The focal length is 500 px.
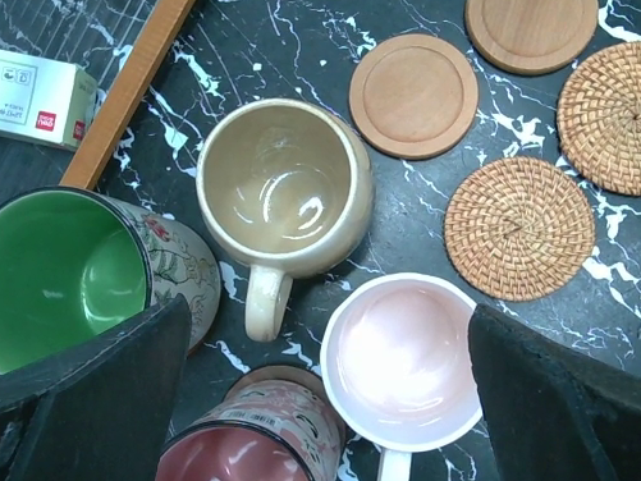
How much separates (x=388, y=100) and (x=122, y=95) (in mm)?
187

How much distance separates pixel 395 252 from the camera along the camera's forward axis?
347 millimetres

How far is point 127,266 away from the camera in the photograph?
349mm

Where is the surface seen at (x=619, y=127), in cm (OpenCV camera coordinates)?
(20.2, -7.6, 33.3)

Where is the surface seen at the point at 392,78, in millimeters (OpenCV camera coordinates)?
(50, -113, 353)

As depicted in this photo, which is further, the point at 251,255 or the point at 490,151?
the point at 490,151

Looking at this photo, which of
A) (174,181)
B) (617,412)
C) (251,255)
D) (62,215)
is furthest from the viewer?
(174,181)

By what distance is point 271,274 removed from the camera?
26.7 cm

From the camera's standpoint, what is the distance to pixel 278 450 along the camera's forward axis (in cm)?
33.5

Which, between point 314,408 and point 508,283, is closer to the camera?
point 314,408

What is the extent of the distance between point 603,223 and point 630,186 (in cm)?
2.9

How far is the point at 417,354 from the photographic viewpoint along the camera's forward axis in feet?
0.968

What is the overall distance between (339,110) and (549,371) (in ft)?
0.973

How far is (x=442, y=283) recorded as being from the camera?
0.804ft

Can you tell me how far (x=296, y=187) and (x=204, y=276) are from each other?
0.280ft

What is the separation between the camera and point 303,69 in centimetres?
36.8

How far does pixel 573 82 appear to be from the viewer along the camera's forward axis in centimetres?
34.1

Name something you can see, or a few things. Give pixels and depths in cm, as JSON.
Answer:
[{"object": "green cup", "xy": [53, 276], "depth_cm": 31.2}]
